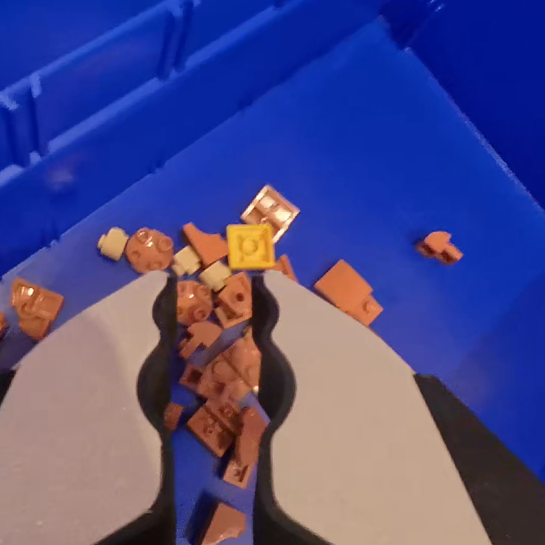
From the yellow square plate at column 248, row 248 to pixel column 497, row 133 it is 13 centimeters.
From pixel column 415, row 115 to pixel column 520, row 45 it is 4 centimeters.
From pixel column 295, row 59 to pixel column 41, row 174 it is 12 centimeters.
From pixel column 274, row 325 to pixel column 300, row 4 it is 12 centimeters.
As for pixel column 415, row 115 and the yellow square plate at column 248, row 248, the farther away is pixel column 415, row 115.
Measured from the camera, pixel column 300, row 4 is 18 centimeters away.
